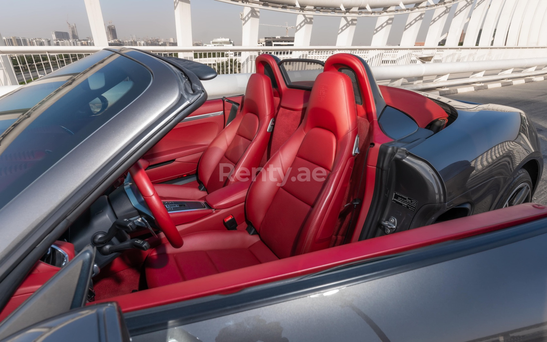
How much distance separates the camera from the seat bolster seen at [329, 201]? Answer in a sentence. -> The range from the camera to the seat bolster seen at [329, 201] is 1.17 m.
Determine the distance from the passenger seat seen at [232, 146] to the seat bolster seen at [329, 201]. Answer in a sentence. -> The actual distance between the passenger seat seen at [232, 146] and the seat bolster seen at [329, 201] is close to 0.87 m.
